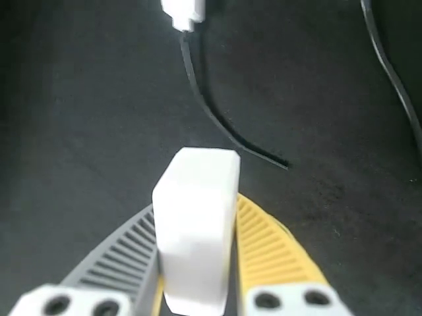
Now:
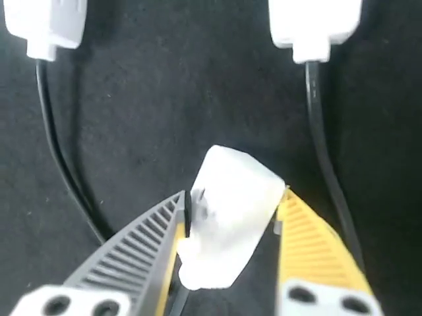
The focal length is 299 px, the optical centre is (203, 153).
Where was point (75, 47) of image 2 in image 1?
[201, 21]
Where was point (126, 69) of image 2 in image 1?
[232, 27]
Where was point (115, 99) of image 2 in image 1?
[227, 48]
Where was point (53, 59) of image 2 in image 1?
[189, 30]
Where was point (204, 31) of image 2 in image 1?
out of view
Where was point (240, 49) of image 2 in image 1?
out of view
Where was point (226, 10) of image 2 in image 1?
out of view
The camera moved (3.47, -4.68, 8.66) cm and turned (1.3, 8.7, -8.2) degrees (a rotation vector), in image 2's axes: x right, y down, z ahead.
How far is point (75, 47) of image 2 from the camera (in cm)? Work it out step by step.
Same point in image 1: (201, 21)
Lens distortion: small
With the camera's turn undone = (201, 21) rotated by (-1.3, -8.7, 8.2) degrees = (174, 26)
Shift in x = 174 - 75 = 99 px
Pixels from centre = 174 - 203 = -29 px
Depth = (focal length × move right - pixels from centre × move ahead) / shift = (299 × 3.47 - (-29) × 8.66) / 99 = (1037.53 - (-251.14)) / 99 = 1288.67 / 99 = 13.0 cm
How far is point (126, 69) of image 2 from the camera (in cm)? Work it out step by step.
Same point in image 1: (232, 27)
Lens distortion: small
With the camera's turn undone = (232, 27) rotated by (-1.3, -8.7, 8.2) degrees = (203, 38)
Shift in x = 203 - 126 = 77 px
Pixels from centre = 203 - 203 = 0 px
Depth = (focal length × move right - pixels from centre × move ahead) / shift = (299 × 3.47 - 0 × 8.66) / 77 = (1037.53 - 0) / 77 = 1037.53 / 77 = 13.5 cm
